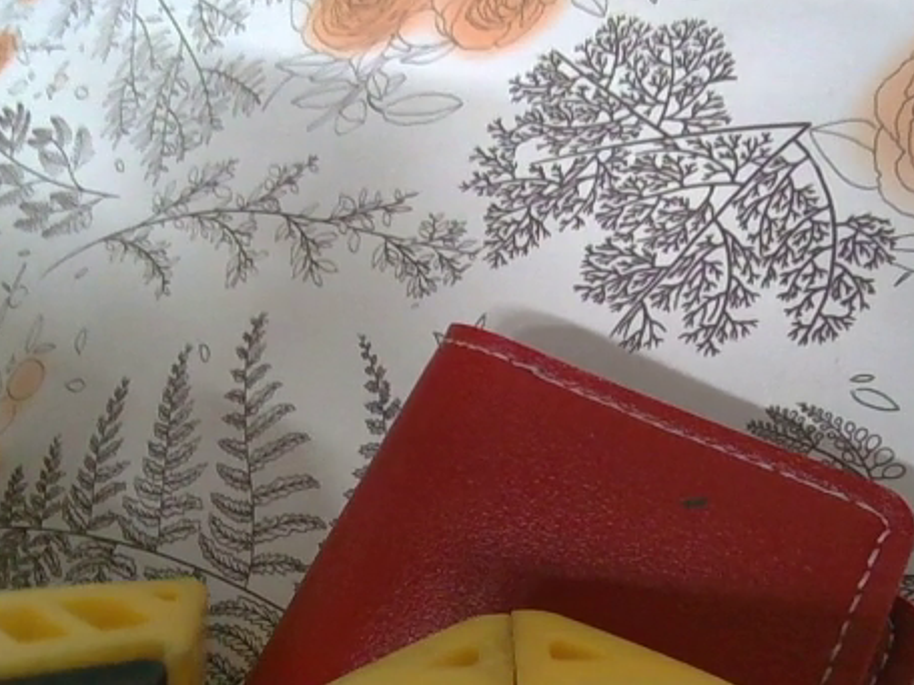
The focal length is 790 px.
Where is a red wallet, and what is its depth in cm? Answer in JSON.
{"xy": [528, 481], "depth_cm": 9.6}
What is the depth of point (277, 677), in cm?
10.9
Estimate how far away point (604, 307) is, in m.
0.122
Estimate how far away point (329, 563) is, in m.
0.107
